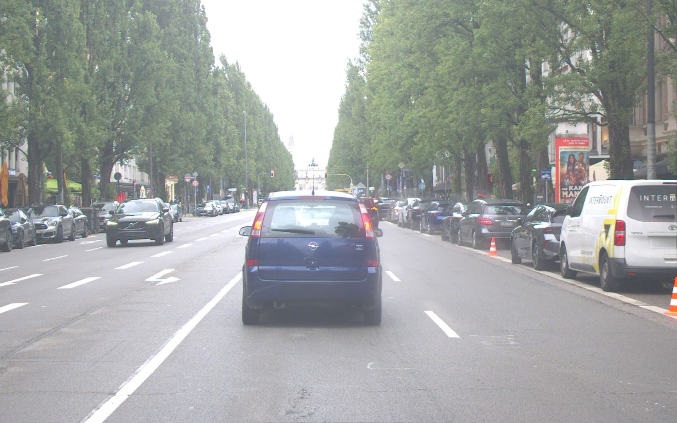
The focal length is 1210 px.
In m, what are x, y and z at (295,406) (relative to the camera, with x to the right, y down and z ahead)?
(-0.30, 1.46, 8.87)

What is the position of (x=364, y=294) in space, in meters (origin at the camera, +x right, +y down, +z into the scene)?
(0.31, 0.97, 13.50)

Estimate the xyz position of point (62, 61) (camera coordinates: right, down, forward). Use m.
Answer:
(-16.09, -8.52, 70.96)

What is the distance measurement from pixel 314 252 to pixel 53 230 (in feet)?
117

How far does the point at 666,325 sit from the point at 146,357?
21.8ft

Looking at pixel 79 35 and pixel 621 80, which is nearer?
pixel 621 80

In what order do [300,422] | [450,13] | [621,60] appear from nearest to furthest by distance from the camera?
1. [300,422]
2. [621,60]
3. [450,13]

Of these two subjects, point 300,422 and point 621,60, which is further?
point 621,60

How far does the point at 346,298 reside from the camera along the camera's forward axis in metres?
13.4

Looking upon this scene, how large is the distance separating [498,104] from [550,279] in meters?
31.6

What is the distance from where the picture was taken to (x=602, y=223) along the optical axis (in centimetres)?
2091

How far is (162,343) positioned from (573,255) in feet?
41.0

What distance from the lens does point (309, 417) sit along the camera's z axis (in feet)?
27.3

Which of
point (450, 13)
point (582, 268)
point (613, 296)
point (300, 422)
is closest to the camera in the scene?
point (300, 422)

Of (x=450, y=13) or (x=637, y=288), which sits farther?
(x=450, y=13)

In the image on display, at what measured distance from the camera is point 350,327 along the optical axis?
14.4 metres

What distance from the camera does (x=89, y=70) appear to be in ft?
232

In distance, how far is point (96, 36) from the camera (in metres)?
79.1

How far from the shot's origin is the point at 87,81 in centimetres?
7770

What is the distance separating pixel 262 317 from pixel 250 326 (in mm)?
226

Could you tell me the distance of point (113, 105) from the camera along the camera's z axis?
78742 millimetres

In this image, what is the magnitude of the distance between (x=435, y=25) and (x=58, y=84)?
23.0 meters

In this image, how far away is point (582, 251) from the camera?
22.3 meters
